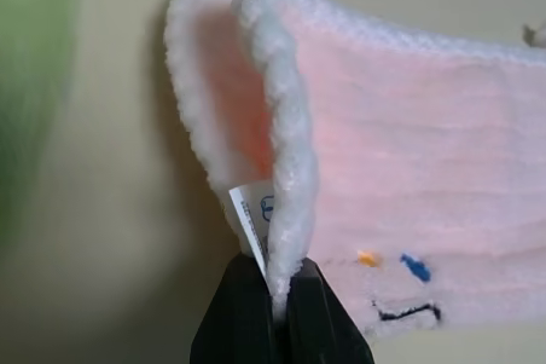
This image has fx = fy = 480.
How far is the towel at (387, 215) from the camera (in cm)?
15.7
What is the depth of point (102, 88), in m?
0.137
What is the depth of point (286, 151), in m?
0.110
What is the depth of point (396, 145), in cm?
15.6
